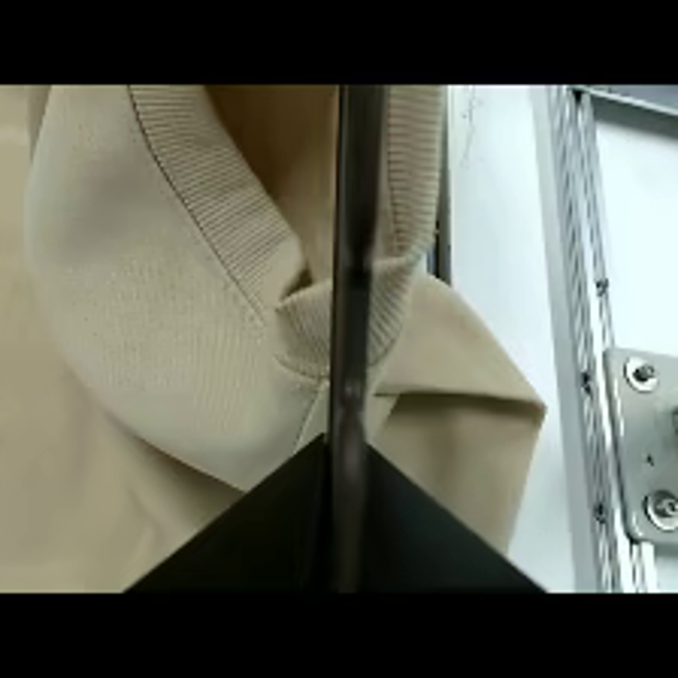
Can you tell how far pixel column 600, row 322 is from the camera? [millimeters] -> 391 mm
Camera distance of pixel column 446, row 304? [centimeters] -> 35.8 cm
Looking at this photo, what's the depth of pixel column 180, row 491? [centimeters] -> 27.8 cm
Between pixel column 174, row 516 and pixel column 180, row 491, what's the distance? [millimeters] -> 9 mm
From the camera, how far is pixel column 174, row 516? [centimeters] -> 27.6 cm
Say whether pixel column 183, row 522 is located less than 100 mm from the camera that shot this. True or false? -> False
